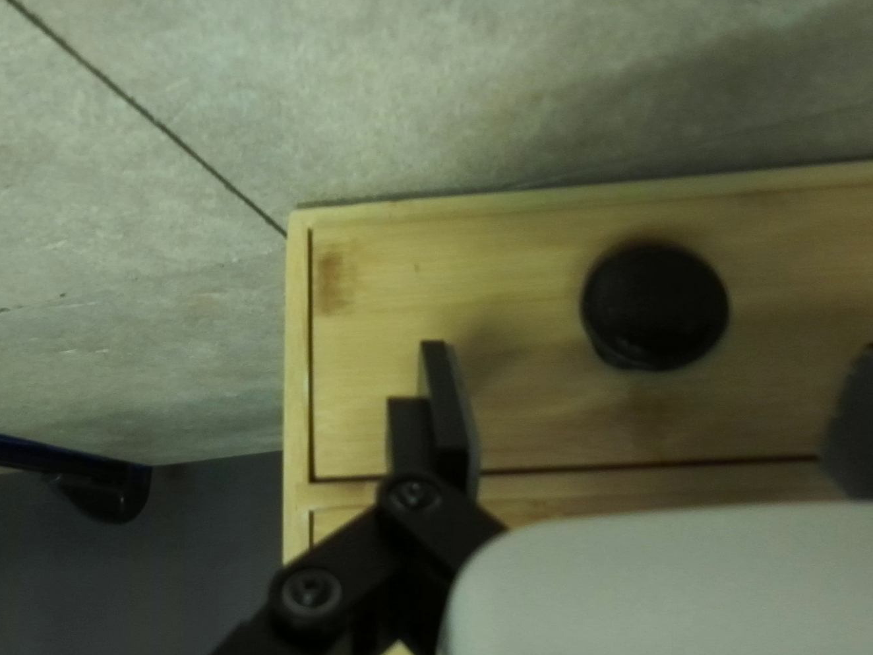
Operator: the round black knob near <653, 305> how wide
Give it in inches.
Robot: I'd put it at 1.3 inches.
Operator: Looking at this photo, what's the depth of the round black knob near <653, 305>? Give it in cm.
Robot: The round black knob near <653, 305> sits about 16.9 centimeters away.
